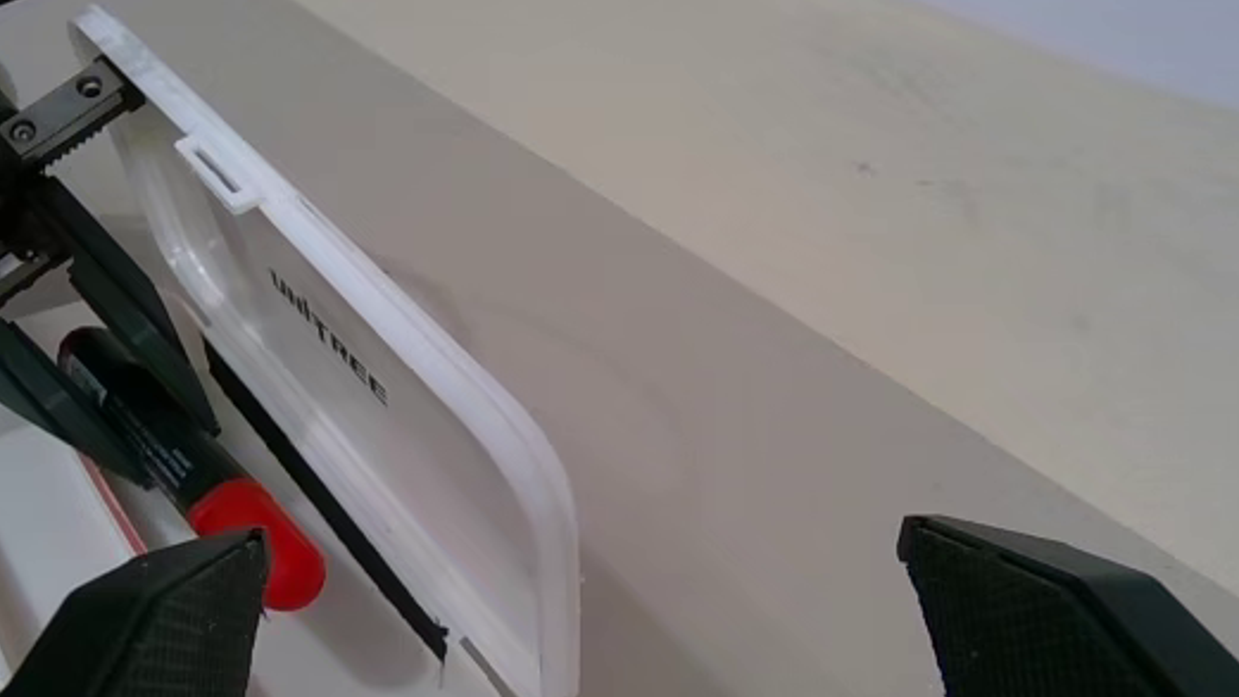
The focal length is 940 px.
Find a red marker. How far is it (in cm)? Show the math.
Location: (203, 481)
Endpoints: (165, 492), (216, 443)
Span in the image = sqrt((216 - 165)^2 + (492 - 443)^2) = 71 px
Physical span: about 1.8 cm
Depth = focal length * physical span / span in the image = 940 * 1.8 / 71 = 23.8 cm
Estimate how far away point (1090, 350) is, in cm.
33.6
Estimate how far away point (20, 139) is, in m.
0.210
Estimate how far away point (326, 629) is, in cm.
23.0
